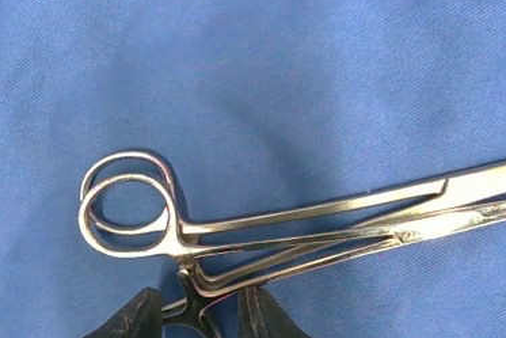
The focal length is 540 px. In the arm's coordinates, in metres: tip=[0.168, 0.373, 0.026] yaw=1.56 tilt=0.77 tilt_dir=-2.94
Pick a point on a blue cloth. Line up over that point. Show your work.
Blue cloth: pixel (309, 54)
Spot straight below the gripper: (199, 295)
Offset right in the picture: about 0.029 m
Offset up in the picture: about 0.064 m
Picture right, in the arm's axes = (cos(yaw), sin(yaw)) = (cos(1.56), sin(1.56)) = (0.011, 1.000)
Picture up, in the arm's axes = (-sin(yaw), cos(yaw)) = (-1.000, 0.011)
Move = offset right * picture right + offset up * picture up = 0.029 * (0.011, 1.000) + 0.064 * (-1.000, 0.011) = (-0.064, 0.030) m
Goal = tip + move = (0.168, 0.373) + (-0.064, 0.030) = (0.104, 0.403) m
Distance to move = sqrt((-0.064)^2 + 0.030^2) = 0.071 m
Lined up before moving (within 0.02 m)? 0.071 >= 0.02, so no
